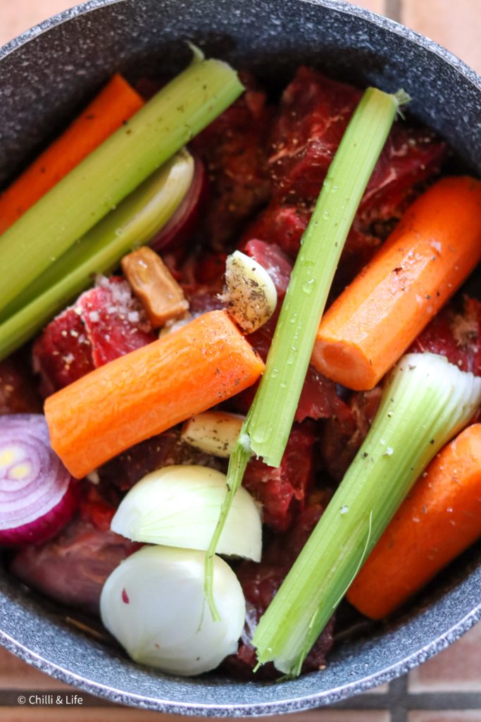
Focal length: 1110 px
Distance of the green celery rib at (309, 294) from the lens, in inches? 17.9
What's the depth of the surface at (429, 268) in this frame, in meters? 0.471
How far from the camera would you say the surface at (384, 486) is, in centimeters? 45.7
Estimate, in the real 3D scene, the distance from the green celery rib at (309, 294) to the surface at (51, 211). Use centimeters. 12.1
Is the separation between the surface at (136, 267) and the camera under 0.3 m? no
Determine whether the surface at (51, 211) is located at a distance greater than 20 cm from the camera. yes
